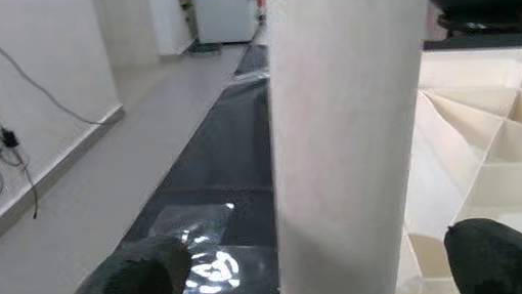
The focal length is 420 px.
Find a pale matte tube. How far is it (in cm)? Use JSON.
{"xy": [346, 17], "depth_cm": 9.3}
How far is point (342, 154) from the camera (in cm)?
10.3
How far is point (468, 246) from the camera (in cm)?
9.1
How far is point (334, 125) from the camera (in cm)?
10.2
